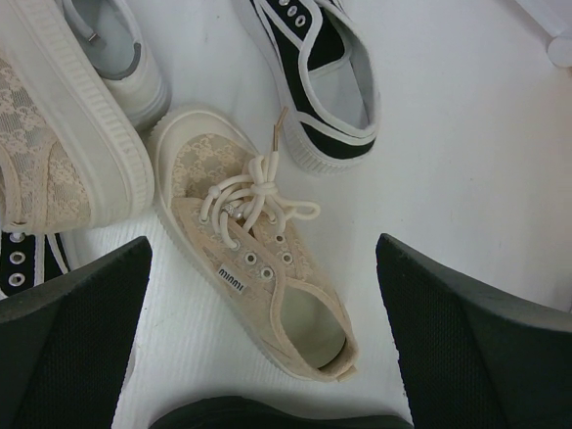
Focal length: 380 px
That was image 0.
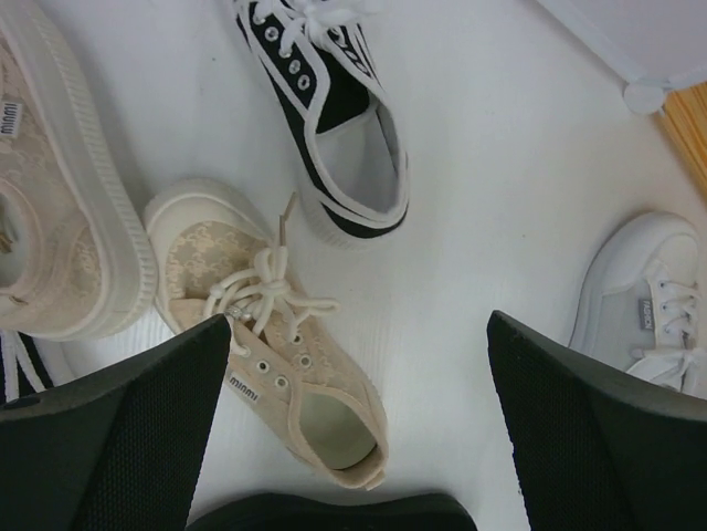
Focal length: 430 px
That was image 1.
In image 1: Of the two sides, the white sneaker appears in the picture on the right.
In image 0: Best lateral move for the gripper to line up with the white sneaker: left.
